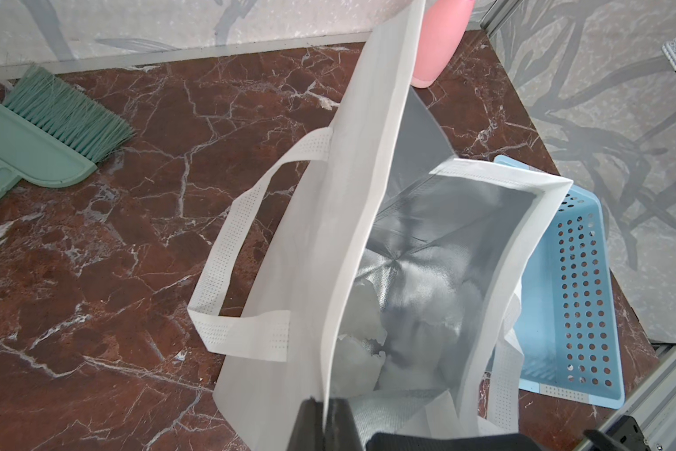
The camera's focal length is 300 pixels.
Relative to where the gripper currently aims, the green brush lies 32.0 cm to the left and 4.2 cm up.
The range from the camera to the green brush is 33.8 cm.
